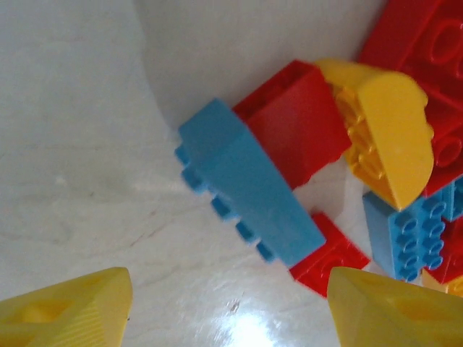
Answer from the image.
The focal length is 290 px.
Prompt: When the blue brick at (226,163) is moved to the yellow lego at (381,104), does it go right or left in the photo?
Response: right

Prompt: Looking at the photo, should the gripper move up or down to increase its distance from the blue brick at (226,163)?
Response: down

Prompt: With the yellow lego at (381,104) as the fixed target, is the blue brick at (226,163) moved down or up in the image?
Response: up

